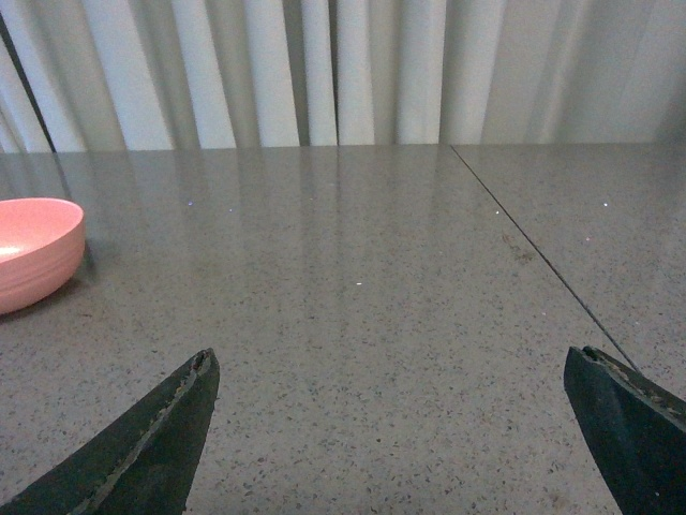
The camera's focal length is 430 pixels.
Straight-line distance, gripper fingertips to the bowl located at (41, 230)? [cm] No need to be exact.
40
